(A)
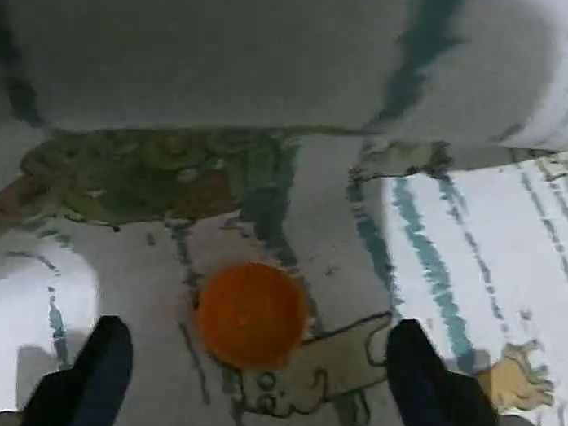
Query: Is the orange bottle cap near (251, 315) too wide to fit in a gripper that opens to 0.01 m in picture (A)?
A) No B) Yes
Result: B) Yes
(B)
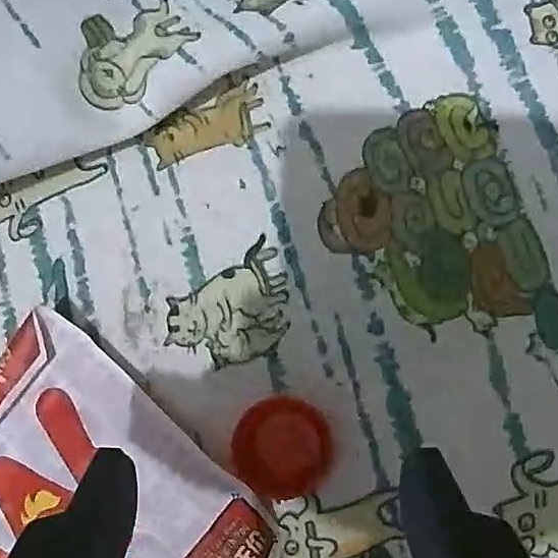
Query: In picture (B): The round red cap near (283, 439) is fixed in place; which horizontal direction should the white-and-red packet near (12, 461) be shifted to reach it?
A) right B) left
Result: A) right
